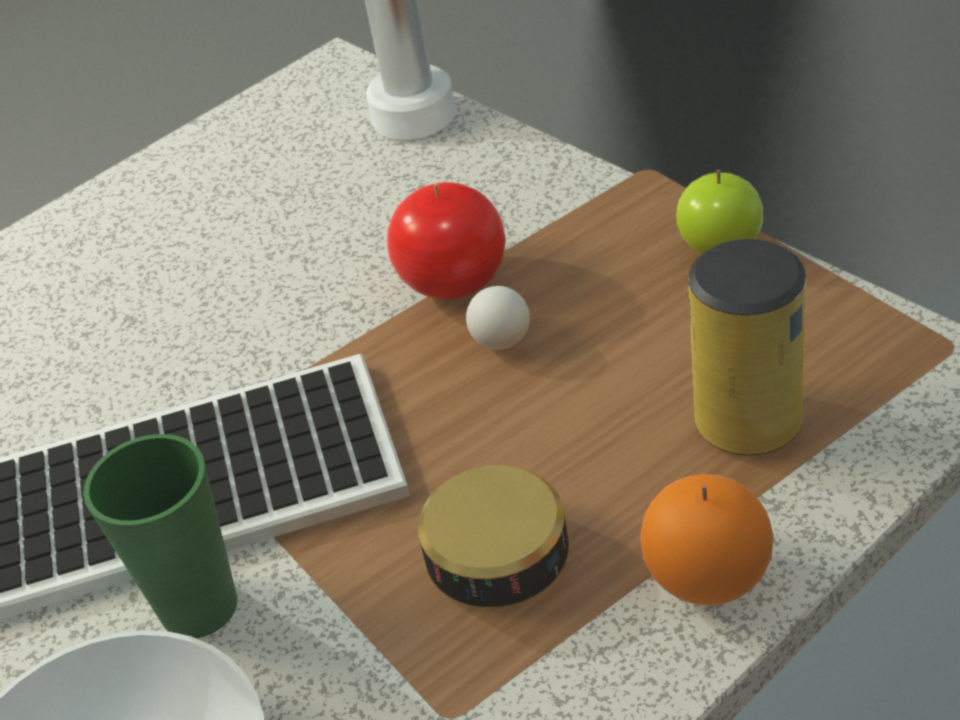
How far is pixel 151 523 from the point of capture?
2.481 ft

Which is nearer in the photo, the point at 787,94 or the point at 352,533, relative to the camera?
the point at 352,533

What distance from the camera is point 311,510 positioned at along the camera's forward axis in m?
0.881

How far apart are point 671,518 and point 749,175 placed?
1458 mm

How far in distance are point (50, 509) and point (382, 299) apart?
27.6cm

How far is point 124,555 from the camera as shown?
0.783 metres

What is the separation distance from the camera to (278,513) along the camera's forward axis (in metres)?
0.882

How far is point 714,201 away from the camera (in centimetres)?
98.9

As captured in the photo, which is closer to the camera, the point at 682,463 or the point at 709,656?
the point at 709,656

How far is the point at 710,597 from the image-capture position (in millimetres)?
775

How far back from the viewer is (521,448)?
2.999 feet

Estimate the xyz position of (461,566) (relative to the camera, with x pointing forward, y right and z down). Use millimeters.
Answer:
(805, -10, 115)

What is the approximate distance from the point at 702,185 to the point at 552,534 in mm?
309

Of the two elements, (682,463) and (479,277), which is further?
(479,277)

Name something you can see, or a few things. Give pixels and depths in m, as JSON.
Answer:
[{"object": "ball", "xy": [498, 317], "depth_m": 0.955}, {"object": "can", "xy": [494, 536], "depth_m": 0.817}]

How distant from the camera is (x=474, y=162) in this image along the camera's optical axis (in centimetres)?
115.3

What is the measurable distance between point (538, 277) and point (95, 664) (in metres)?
0.417

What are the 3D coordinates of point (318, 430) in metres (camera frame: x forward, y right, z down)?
(0.930, -0.104, 0.045)
